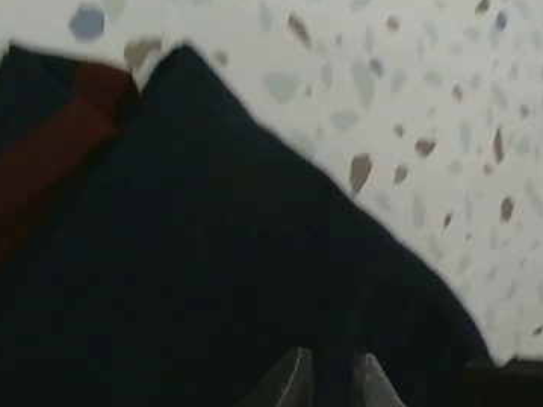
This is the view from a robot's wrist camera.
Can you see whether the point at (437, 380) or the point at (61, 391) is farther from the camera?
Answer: The point at (437, 380).
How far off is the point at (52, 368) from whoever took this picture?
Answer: 20.9 centimetres.
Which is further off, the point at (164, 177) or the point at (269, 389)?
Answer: The point at (164, 177).
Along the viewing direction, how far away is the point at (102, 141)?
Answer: 23.1 centimetres.
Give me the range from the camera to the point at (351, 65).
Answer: 32.9 centimetres.
